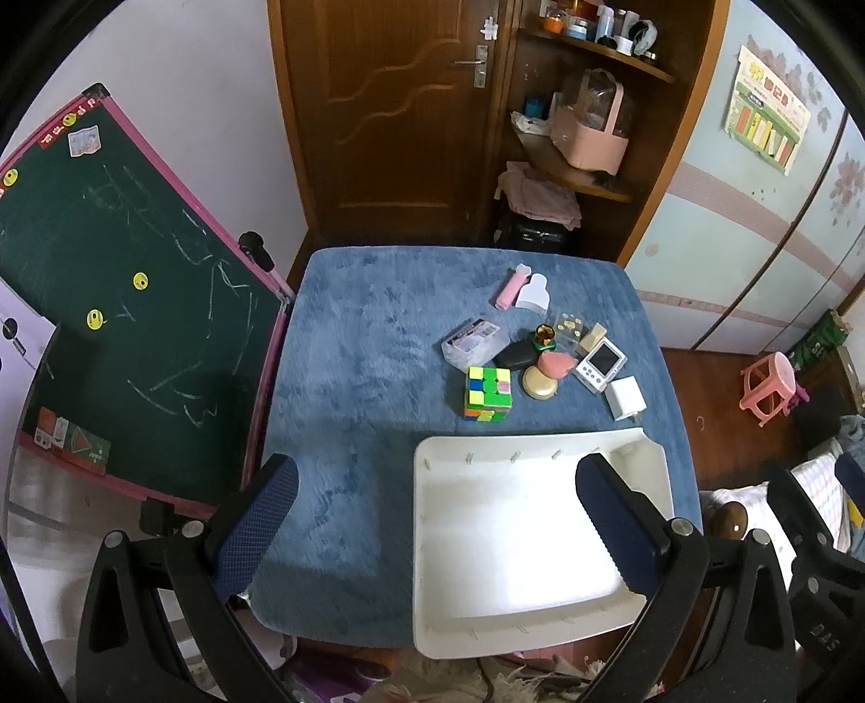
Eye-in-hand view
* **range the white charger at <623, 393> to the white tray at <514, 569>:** 28.7 centimeters.
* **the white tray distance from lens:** 33.4 centimeters.
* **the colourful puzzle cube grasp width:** 5.8 centimeters.
